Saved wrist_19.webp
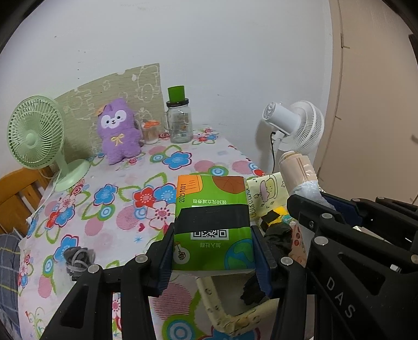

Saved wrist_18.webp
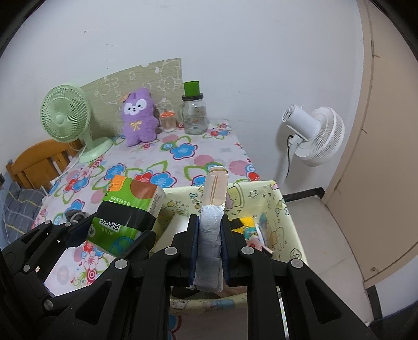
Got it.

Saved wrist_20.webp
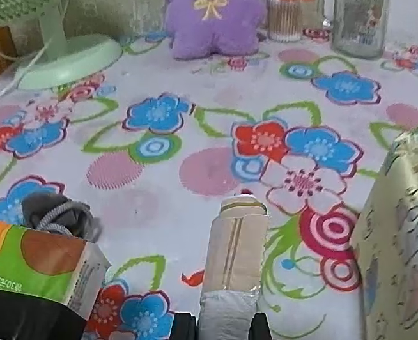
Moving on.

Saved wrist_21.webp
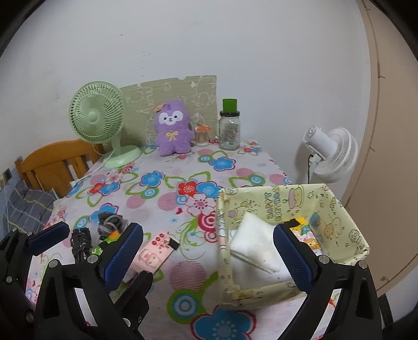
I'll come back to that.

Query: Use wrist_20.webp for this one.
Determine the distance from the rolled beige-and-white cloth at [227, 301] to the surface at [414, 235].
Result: Around 82mm
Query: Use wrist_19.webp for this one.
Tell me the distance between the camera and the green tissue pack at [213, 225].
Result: Around 101mm
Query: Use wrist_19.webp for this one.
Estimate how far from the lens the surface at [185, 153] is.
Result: Around 499mm
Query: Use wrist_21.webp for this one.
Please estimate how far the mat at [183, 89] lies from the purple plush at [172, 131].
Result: Around 202mm
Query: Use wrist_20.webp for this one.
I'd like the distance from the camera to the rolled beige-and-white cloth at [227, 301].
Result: Around 106mm
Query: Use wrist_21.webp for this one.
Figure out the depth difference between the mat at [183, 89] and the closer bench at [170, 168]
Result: Around 81mm
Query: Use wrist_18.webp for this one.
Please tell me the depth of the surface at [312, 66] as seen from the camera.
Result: Around 508mm
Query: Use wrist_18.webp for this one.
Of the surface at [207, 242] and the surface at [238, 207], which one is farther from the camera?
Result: The surface at [238, 207]
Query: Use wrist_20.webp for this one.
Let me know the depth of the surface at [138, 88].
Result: Around 477mm
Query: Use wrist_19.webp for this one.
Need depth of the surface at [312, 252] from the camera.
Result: Around 59mm
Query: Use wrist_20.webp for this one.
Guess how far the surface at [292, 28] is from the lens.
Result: Around 564mm
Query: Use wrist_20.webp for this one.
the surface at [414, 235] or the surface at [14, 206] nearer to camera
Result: The surface at [414, 235]
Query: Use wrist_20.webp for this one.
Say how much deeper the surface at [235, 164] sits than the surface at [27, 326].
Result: Around 225mm
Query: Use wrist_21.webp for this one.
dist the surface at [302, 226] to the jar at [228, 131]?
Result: Around 413mm
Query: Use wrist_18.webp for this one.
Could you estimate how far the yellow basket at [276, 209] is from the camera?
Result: Around 199mm
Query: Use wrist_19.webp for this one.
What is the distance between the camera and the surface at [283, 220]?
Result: Around 239mm
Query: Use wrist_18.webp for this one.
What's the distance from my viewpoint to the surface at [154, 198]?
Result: Around 132mm
